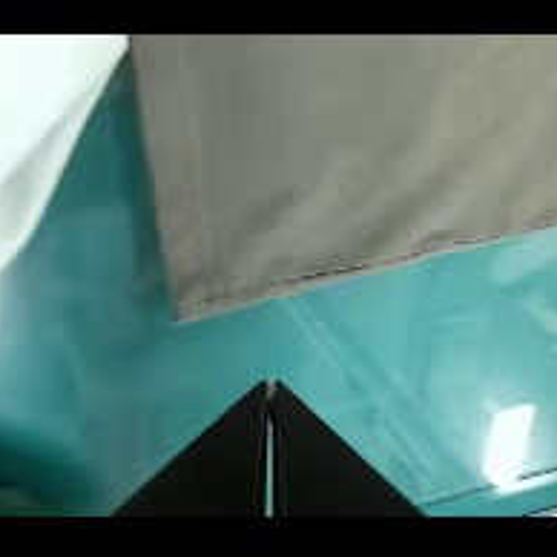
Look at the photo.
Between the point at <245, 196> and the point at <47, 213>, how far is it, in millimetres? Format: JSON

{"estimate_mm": 70}

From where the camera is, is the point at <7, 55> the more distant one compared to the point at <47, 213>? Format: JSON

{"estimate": false}

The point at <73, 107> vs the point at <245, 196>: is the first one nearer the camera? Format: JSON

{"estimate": true}

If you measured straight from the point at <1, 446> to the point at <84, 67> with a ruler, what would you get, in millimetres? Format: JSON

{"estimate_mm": 151}

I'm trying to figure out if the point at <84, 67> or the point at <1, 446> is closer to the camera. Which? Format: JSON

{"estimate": "point at <84, 67>"}

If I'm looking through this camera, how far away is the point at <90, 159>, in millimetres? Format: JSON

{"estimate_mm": 232}

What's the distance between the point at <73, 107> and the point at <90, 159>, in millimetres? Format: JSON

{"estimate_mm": 33}

